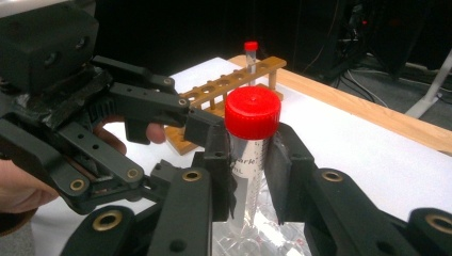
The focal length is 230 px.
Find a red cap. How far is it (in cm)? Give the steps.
Location: (253, 104)
Edges: (225, 113), (279, 113)
Size in the image = 279 - 225 = 54 px
Actual size ≈ 1.8 cm
Distance from the camera = focal length × actual size / size in the image = 230 × 1.8 / 54 = 7.7 cm
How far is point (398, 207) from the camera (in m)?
0.281
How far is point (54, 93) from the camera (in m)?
0.126
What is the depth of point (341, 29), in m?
1.553
